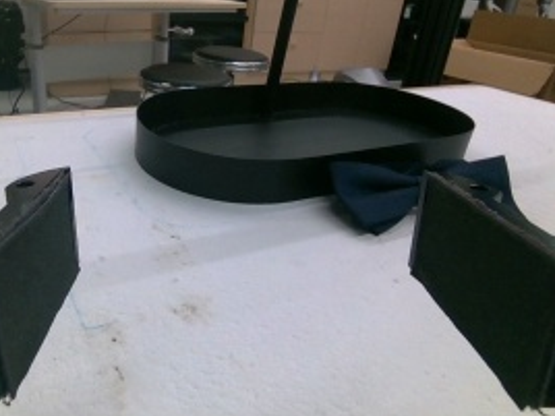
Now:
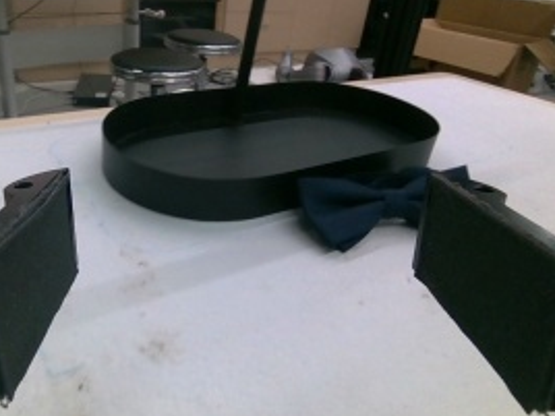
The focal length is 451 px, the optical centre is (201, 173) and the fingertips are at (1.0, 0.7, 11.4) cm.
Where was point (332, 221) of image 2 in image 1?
[366, 204]
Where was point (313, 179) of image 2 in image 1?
[345, 162]
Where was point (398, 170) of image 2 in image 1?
[431, 162]
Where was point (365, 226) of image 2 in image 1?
[399, 211]
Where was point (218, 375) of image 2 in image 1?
[251, 337]
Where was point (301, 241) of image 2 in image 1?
[334, 223]
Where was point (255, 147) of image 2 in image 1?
[287, 137]
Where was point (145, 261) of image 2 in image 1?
[178, 235]
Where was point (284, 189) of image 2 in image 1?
[316, 176]
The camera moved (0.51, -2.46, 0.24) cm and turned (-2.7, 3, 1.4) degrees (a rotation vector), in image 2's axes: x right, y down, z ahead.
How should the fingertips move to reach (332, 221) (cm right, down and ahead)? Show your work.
Match in image 1: (366, 204)
Lens distortion: small
With the camera's turn undone = (366, 204) rotated by (2.7, -3, -1.4) degrees = (340, 179)
Parallax in y = 179 - 221 = -42 px
Pixels from centre = 179 - 173 = 6 px
Depth = (focal length · move down - pixels from centre · move ahead) / parallax = (451 · (-2.46) - 6 · 0.24) / (-42) = (-1109.46 - 1.44) / (-42) = -1110.9 / (-42) = 26.5 cm
Right of the camera = (x - centre x) · depth / focal length = (332 - 201) · 26.5 / 451 = 7.7 cm
Down from the camera = (y - centre y) · depth / focal length = (221 - 173) · 26.5 / 451 = 2.8 cm
From the fingertips = (right, down, depth) - fingertips = (7.7, 2.8, 26.5) - (1.0, 0.7, 11.4) = (6.7, 2.1, 15.1) cm
Between the fingers? no
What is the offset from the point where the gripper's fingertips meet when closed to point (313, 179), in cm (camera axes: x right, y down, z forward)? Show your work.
Match in image 1: (345, 162)
Lens distortion: small
With the camera's turn undone = (345, 162) rotated by (2.7, -3, -1.4) degrees = (319, 138)
Parallax in y = 138 - 179 = -41 px
Pixels from centre = 138 - 173 = -35 px
Depth = (focal length · move down - pixels from centre · move ahead) / parallax = (451 · (-2.46) - (-35) · 0.24) / (-41) = (-1109.46 - (-8.4)) / (-41) = -1101.06 / (-41) = 26.9 cm
Right of the camera = (x - centre x) · depth / focal length = (313 - 201) · 26.9 / 451 = 6.7 cm
Down from the camera = (y - centre y) · depth / focal length = (179 - 173) · 26.9 / 451 = 0.4 cm
From the fingertips = (right, down, depth) - fingertips = (6.7, 0.4, 26.9) - (1.0, 0.7, 11.4) = (5.7, -0.3, 15.5) cm
Between the fingers? no
